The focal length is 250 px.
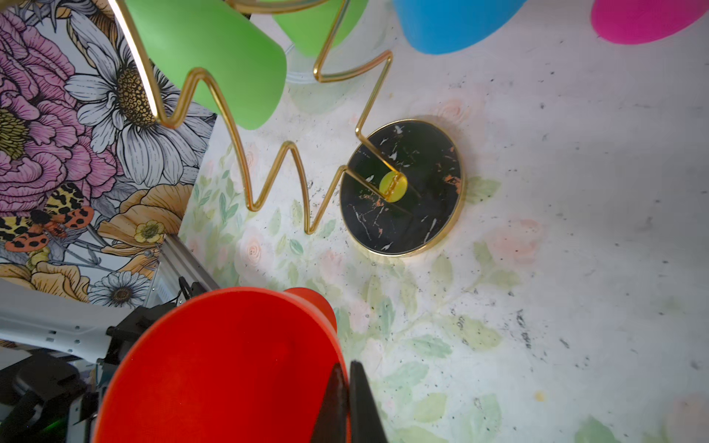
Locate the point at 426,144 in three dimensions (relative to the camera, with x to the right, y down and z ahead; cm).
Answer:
(8.9, -9.5, 27.9)

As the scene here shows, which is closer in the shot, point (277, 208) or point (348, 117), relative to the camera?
point (348, 117)

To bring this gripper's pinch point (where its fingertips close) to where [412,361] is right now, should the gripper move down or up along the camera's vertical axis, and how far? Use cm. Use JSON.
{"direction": "down", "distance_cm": 8.2}

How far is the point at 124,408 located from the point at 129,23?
0.433 ft

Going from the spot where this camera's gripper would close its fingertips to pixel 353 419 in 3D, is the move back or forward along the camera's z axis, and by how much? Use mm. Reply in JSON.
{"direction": "back", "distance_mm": 28}

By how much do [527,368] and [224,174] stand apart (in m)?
0.583

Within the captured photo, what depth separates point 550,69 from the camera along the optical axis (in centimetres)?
24.2

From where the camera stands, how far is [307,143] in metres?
0.414

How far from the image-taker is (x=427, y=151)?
277 mm

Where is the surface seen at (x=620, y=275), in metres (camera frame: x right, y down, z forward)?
(0.219, 0.030, 0.198)

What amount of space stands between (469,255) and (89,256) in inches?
30.31

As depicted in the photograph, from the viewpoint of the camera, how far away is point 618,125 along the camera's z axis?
0.690 ft

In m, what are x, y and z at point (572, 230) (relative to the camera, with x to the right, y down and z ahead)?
(0.198, -0.004, 0.218)

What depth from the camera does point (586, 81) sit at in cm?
22.6

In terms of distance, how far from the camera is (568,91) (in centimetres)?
23.1

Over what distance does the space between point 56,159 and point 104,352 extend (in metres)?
0.388

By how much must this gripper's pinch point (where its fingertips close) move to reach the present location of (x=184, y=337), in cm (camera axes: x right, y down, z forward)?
(-6.4, -1.2, 0.4)

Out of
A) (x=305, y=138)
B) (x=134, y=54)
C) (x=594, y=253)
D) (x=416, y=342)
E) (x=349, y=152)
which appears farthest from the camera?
(x=305, y=138)

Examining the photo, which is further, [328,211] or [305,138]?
[305,138]

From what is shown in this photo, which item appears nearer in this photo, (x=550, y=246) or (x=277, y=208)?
(x=550, y=246)

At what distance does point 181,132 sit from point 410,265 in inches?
24.73

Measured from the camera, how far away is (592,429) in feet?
0.643

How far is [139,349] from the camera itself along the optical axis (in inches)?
3.34

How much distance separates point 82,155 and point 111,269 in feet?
0.832

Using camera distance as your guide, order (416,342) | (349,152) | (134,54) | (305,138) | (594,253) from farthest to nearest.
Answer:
(305,138) > (349,152) > (416,342) > (594,253) > (134,54)

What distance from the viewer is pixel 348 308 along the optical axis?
330 millimetres

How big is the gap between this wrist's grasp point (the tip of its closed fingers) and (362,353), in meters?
0.236
